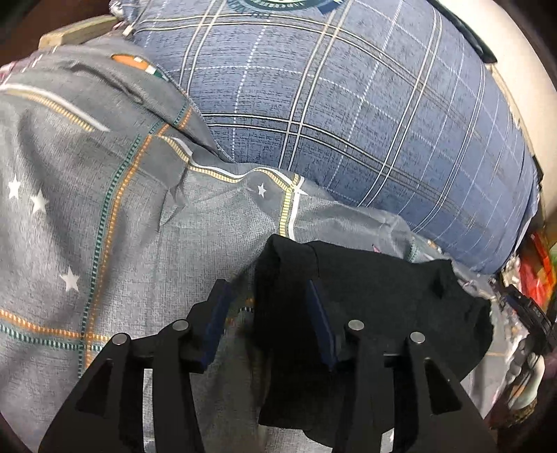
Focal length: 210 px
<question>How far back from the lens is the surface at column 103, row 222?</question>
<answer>0.124 m</answer>
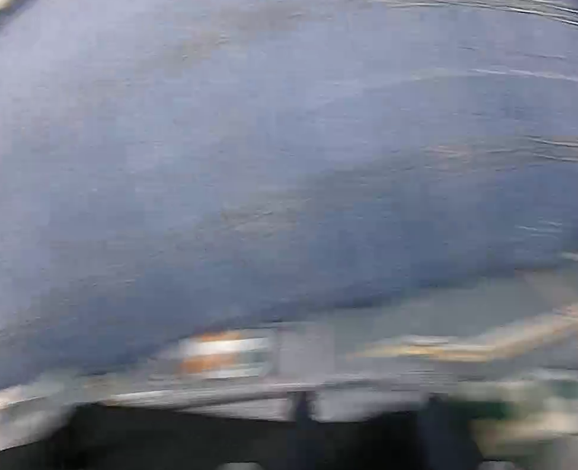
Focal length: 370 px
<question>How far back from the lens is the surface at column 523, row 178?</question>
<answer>0.263 m</answer>
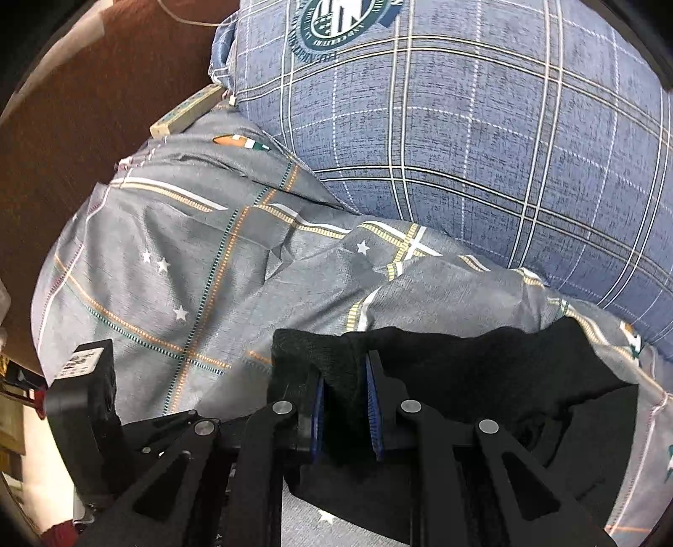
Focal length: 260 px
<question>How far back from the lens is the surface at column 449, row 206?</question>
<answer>0.245 m</answer>
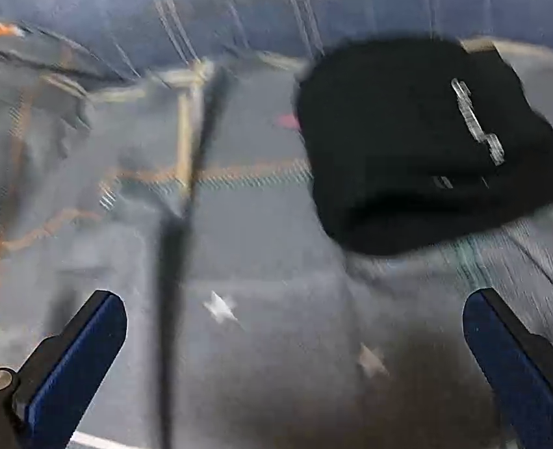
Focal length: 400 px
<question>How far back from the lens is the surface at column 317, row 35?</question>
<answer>0.400 m</answer>
